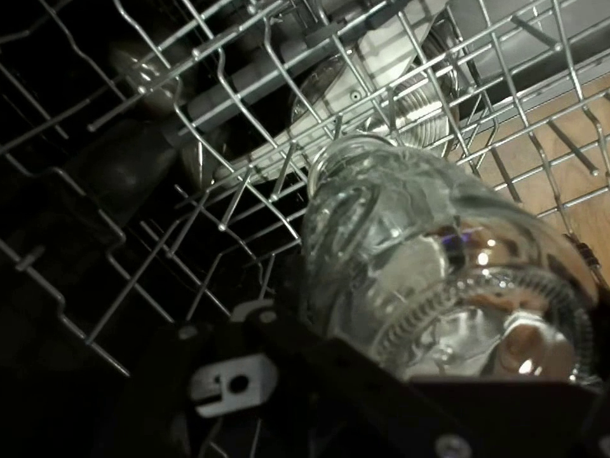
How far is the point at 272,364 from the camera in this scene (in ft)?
0.379

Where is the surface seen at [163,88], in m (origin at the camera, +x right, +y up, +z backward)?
(-0.105, 0.105, -0.358)

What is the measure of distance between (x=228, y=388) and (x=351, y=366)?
38 millimetres

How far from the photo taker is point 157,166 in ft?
1.153

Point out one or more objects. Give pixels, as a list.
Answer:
- clear glass jar (413, 235)

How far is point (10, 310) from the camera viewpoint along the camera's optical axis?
10.30 inches

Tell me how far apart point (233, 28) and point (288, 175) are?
0.408 ft

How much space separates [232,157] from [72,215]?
135 mm

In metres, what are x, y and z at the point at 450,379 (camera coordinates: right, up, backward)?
(0.031, -0.032, -0.097)

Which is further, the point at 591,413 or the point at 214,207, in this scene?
the point at 214,207

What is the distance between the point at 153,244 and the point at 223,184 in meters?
0.073

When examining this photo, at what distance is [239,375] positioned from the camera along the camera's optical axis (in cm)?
11.4

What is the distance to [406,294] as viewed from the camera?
0.126 meters

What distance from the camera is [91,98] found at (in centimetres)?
37.3

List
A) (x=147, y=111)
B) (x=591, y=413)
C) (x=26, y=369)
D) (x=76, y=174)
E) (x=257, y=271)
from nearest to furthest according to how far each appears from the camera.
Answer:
(x=591, y=413) → (x=26, y=369) → (x=76, y=174) → (x=147, y=111) → (x=257, y=271)

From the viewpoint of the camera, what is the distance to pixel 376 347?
4.91 inches

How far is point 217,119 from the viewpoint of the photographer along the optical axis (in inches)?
13.61

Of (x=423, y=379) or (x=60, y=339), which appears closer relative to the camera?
(x=423, y=379)
